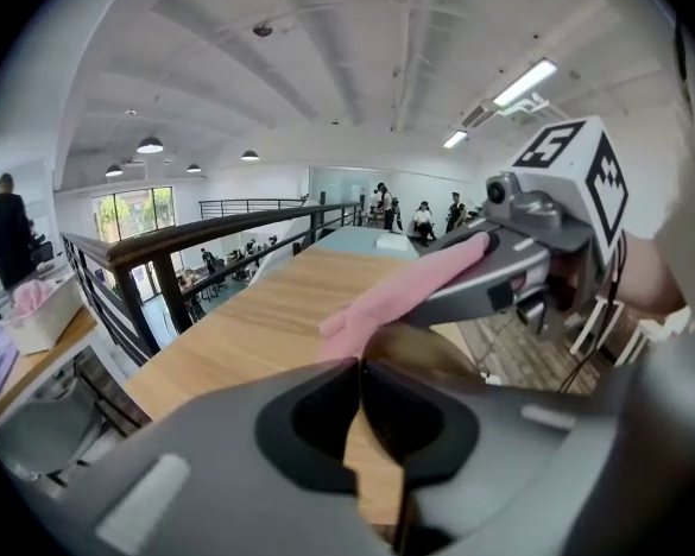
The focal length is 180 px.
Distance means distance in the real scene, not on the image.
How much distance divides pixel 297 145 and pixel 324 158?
3.459 ft

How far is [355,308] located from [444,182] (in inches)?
259.08

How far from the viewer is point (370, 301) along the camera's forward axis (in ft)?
0.391

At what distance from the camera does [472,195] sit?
4955 mm

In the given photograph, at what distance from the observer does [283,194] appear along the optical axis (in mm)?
5715

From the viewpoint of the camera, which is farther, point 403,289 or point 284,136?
point 284,136

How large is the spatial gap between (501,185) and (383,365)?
0.152 metres

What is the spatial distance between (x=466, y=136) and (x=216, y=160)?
8.232 meters

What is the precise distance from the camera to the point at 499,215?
109 millimetres

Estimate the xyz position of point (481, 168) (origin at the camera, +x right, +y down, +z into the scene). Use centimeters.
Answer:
(441.5, -362.3, 440.9)

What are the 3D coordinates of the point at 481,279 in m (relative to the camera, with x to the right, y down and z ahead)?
(0.077, 0.002, 0.088)

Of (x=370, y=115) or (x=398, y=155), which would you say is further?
(x=398, y=155)

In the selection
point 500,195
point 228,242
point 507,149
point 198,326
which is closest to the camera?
point 500,195

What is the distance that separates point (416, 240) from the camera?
557.3 cm

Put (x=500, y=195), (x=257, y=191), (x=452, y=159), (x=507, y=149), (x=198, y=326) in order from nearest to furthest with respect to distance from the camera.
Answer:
(x=500, y=195) → (x=198, y=326) → (x=507, y=149) → (x=452, y=159) → (x=257, y=191)

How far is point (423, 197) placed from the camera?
5258 millimetres

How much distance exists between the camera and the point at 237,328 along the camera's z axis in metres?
0.476

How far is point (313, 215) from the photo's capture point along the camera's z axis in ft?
5.690

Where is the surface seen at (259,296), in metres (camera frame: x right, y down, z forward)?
(-0.332, 0.071, 0.643)

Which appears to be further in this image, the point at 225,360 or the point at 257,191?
the point at 257,191

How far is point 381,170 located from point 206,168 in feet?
22.263

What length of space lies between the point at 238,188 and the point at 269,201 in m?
1.460

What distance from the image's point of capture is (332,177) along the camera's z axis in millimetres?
5391
